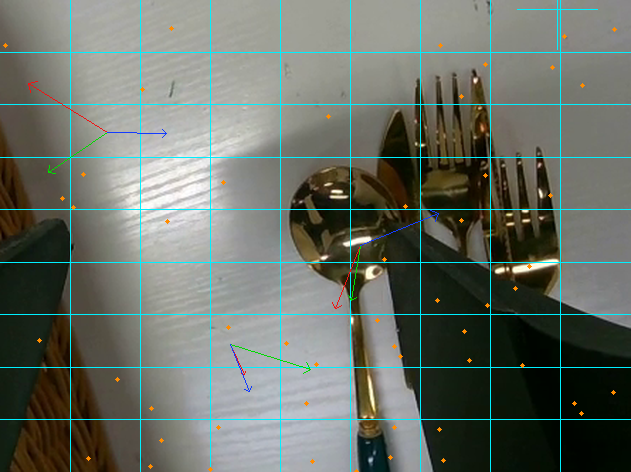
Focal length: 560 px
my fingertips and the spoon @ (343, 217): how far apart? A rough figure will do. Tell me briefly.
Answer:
Close to 0.06 meters.
